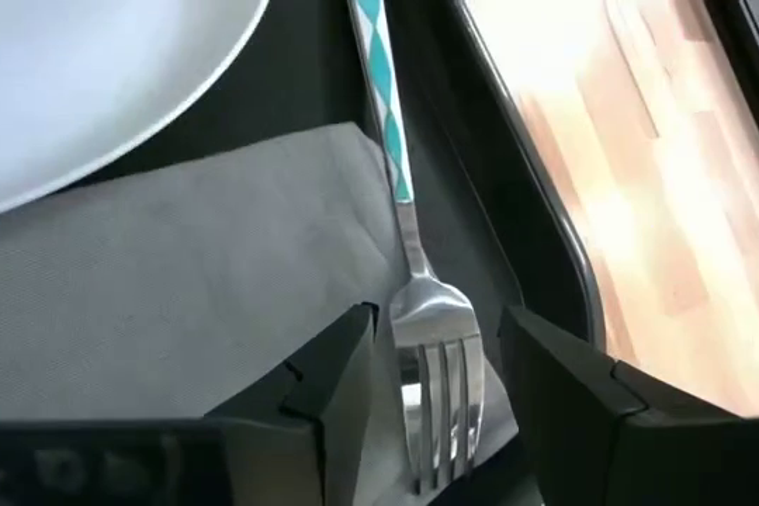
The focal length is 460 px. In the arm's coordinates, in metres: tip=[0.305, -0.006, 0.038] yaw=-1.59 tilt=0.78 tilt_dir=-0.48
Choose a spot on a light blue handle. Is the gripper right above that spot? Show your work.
Light blue handle: at (401, 174)
Where the gripper would land: (399, 342)
Offset right in the image ≈ 0.001 m
Offset up in the image ≈ 0.056 m
Image right, in the arm's axes = (cos(yaw), sin(yaw)) = (cos(-1.59), sin(-1.59)) = (-0.019, -1.000)
Image up, in the arm's axes = (-sin(yaw), cos(yaw)) = (1.000, -0.019)
Move = offset right × image right + offset up × image up = 0.001 × (-0.019, -1.000) + 0.056 × (1.000, -0.019) = (0.056, -0.002) m
Target = tip + move = (0.305, -0.006) + (0.056, -0.002) = (0.361, -0.008) m
Distance to move = √(0.056² + (-0.002)²) = 0.056 m
Lined up (within 0.02 m)? 0.056 ≥ 0.02, so no
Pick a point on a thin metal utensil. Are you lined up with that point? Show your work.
Thin metal utensil: at (432, 314)
Where the gripper would land: (399, 342)
Offset right in the image ≈ 0.009 m
Offset up in the image ≈ 0.008 m
Image right, in the arm's axes = (cos(yaw), sin(yaw)) = (cos(-1.59), sin(-1.59)) = (-0.019, -1.000)
Image up, in the arm's axes = (-sin(yaw), cos(yaw)) = (1.000, -0.019)
Move = offset right × image right + offset up × image up = 0.009 × (-0.019, -1.000) + 0.008 × (1.000, -0.019) = (0.008, -0.009) m
Target = tip + move = (0.305, -0.006) + (0.008, -0.009) = (0.313, -0.015) m
Distance to move = √(0.008² + (-0.009)²) = 0.012 m
Lined up (within 0.02 m)? 0.012 < 0.02, so yes
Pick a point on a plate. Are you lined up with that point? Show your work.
Plate: at (83, 70)
Where the gripper would land: (399, 342)
Offset right in the image ≈ -0.093 m
Offset up in the image ≈ 0.067 m
Image right, in the arm's axes = (cos(yaw), sin(yaw)) = (cos(-1.59), sin(-1.59)) = (-0.019, -1.000)
Image up, in the arm's axes = (-sin(yaw), cos(yaw)) = (1.000, -0.019)
Move = offset right × image right + offset up × image up = -0.093 × (-0.019, -1.000) + 0.067 × (1.000, -0.019) = (0.069, 0.092) m
Target = tip + move = (0.305, -0.006) + (0.069, 0.092) = (0.374, 0.086) m
Distance to move = √(0.069² + 0.092²) = 0.115 m
Lined up (within 0.02 m)? 0.115 ≥ 0.02, so no
